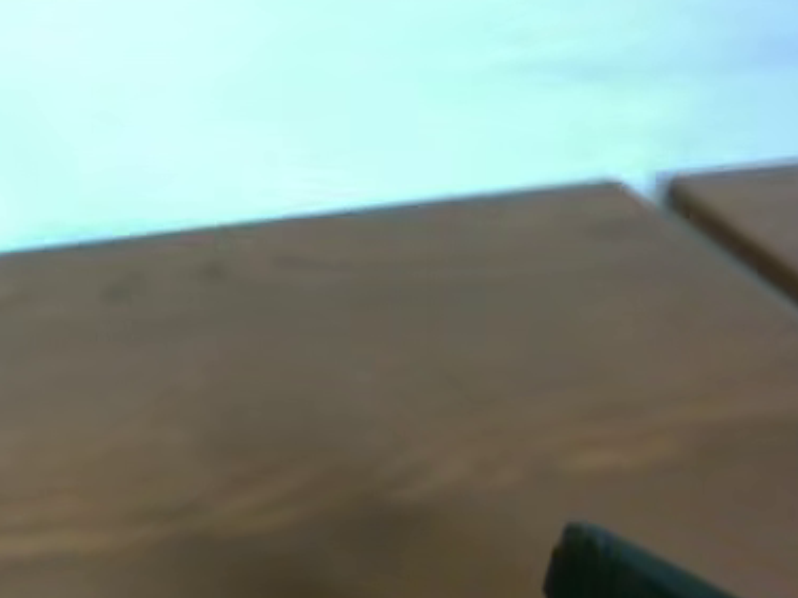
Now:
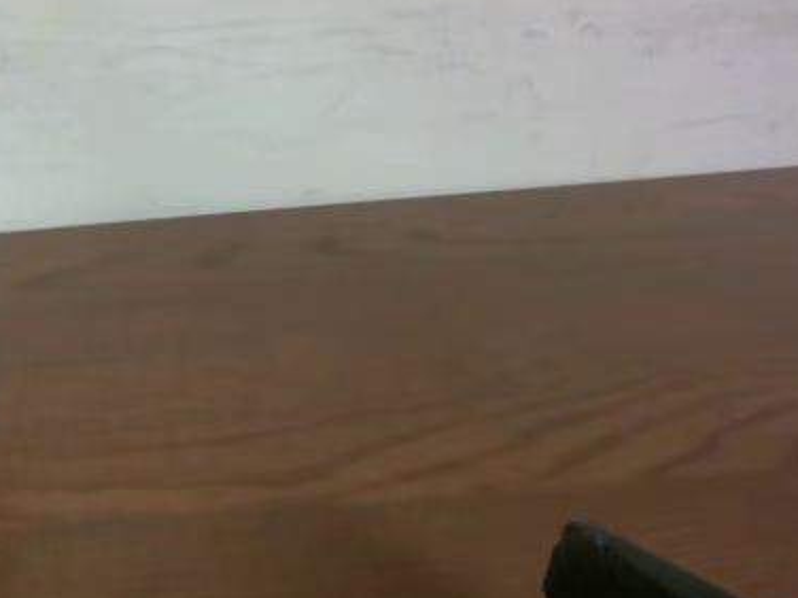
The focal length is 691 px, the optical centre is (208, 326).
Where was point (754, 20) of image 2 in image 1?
[560, 65]
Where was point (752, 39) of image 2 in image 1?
[559, 80]
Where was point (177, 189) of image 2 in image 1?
[80, 217]
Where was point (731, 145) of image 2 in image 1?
[545, 162]
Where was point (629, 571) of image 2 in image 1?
on the gripper
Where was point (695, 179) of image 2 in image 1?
[518, 190]
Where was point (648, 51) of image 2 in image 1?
[478, 91]
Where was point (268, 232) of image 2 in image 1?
[163, 257]
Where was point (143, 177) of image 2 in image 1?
[48, 208]
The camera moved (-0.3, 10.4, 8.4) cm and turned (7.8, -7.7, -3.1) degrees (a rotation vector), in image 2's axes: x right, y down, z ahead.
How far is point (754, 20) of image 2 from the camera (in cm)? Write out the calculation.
Match in image 1: (560, 65)
Lens distortion: too large to triangulate
Depth by eye ≈ 54.5 cm
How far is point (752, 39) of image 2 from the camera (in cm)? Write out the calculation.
Match in image 1: (559, 80)
Lens distortion: too large to triangulate
Depth by eye ≈ 55.3 cm
